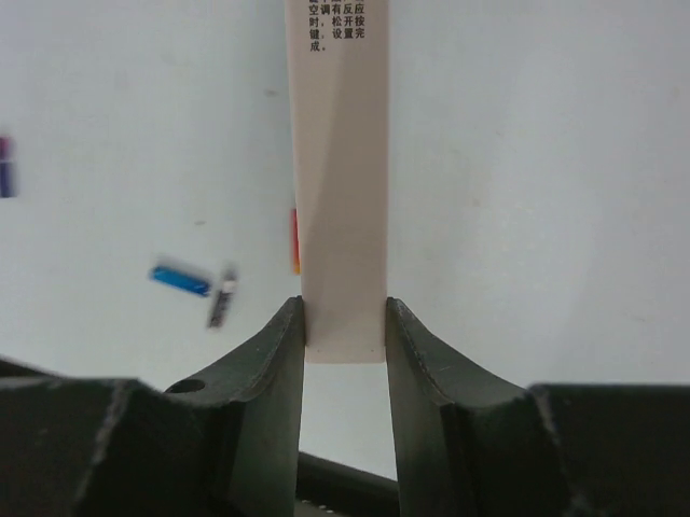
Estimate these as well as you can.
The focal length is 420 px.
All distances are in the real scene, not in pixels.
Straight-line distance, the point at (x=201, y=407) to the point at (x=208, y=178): 25.9 centimetres.
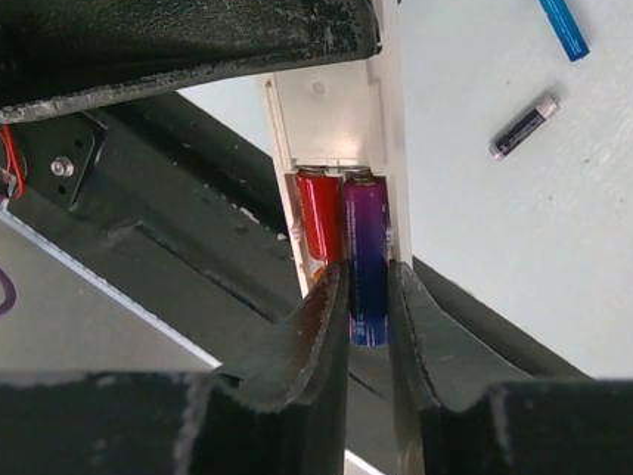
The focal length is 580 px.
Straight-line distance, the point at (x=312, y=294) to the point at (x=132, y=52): 6.0 centimetres.
